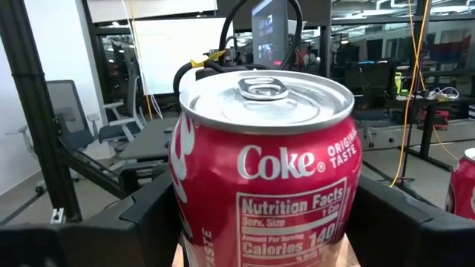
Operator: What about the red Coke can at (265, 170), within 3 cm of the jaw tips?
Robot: Nope
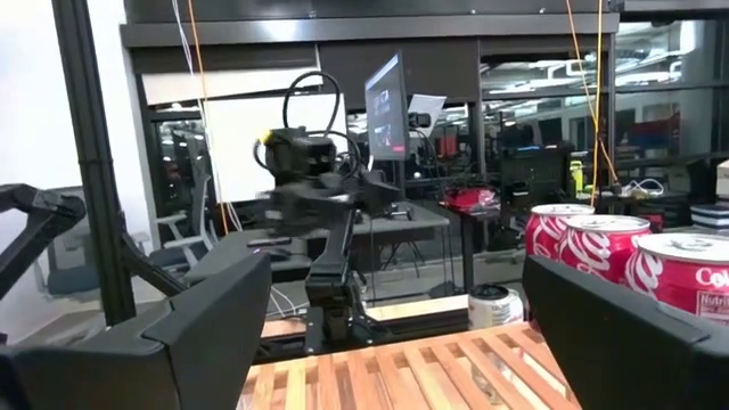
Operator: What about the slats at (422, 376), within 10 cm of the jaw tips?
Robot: Nope
